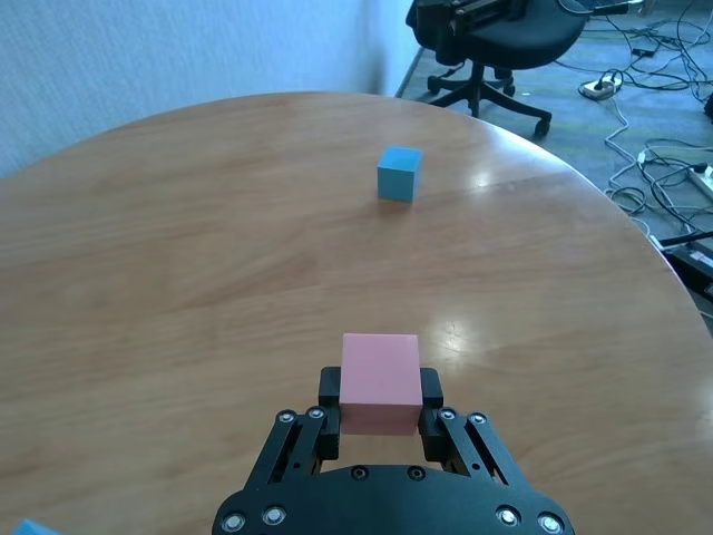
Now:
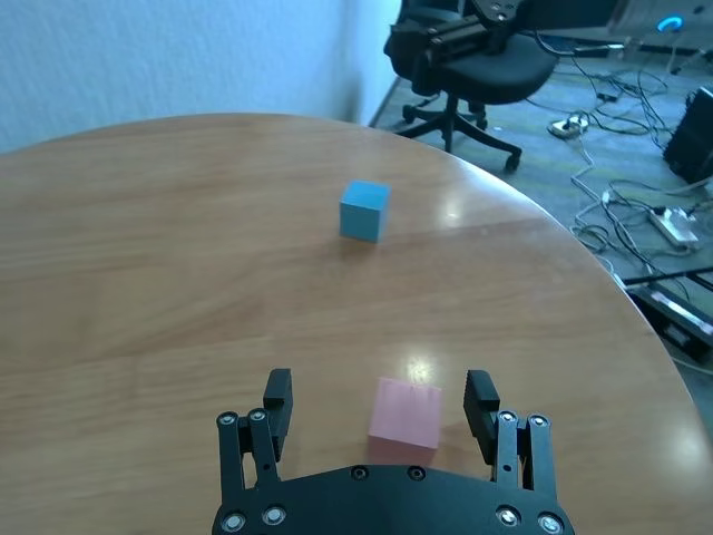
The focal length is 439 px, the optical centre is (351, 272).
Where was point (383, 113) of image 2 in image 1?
[408, 85]
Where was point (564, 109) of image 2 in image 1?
[596, 69]
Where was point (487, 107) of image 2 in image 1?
[514, 73]
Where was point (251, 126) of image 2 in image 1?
[288, 104]
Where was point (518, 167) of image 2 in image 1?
[548, 132]
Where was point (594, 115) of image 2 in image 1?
[628, 72]
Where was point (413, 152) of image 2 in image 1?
[441, 118]
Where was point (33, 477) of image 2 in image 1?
[144, 398]
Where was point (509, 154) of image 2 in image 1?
[538, 119]
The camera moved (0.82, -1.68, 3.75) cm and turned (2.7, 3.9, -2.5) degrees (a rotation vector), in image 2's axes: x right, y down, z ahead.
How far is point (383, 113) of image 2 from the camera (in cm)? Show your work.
Same point in image 1: (408, 85)
Lens distortion: small
Corrected for the turn = (408, 85) rotated by (-2.7, -3.9, 2.5) degrees = (385, 112)
Disparity in x = 385 - 383 = 2 px, too small to triangulate
Depth ≈ 217.5 cm
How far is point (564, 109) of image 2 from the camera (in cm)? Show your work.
Same point in image 1: (596, 69)
Lens distortion: small
Corrected for the turn = (596, 69) rotated by (-2.7, -3.9, 2.5) degrees = (562, 110)
Disparity in x = 562 - 564 = -2 px, too small to triangulate
Depth ≈ 234.6 cm
